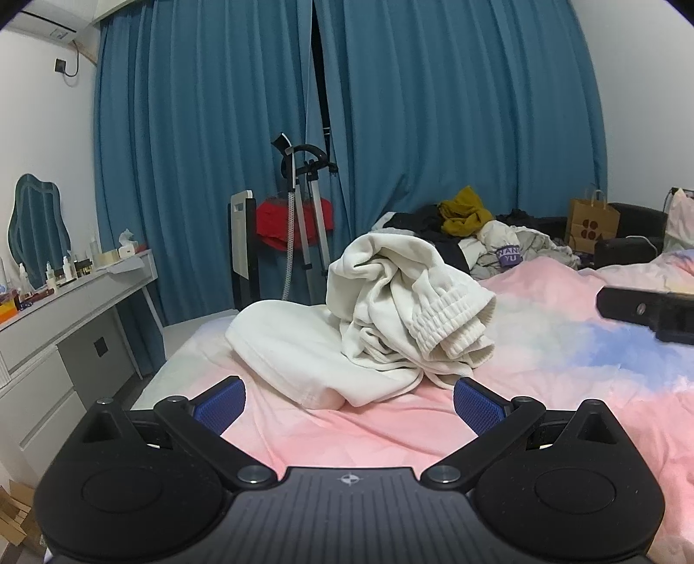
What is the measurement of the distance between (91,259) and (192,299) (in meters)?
0.689

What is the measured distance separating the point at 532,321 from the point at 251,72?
1767 millimetres

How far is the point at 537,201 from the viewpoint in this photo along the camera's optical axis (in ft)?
5.424

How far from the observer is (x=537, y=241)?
47.32 inches

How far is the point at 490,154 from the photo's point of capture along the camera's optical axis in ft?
5.147

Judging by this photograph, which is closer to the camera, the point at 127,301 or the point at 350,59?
the point at 350,59

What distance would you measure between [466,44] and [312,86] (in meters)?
0.937

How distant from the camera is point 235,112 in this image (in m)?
1.423

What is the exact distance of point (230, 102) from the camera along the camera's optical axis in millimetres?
1394

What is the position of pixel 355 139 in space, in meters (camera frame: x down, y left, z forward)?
(-0.851, 0.001, 1.517)

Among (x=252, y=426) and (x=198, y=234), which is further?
(x=198, y=234)

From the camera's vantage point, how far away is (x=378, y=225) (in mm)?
1606

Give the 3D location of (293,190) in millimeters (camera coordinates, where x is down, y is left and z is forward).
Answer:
(-512, 276, 1370)

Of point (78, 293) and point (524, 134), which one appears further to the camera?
point (524, 134)

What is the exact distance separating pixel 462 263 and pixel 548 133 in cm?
121.8

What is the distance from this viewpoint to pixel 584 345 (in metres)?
0.433

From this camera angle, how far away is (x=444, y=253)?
4.046 ft

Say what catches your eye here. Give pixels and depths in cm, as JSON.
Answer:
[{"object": "bed", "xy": [541, 347], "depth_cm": 45.6}, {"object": "white garment", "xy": [382, 320], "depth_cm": 42.4}]
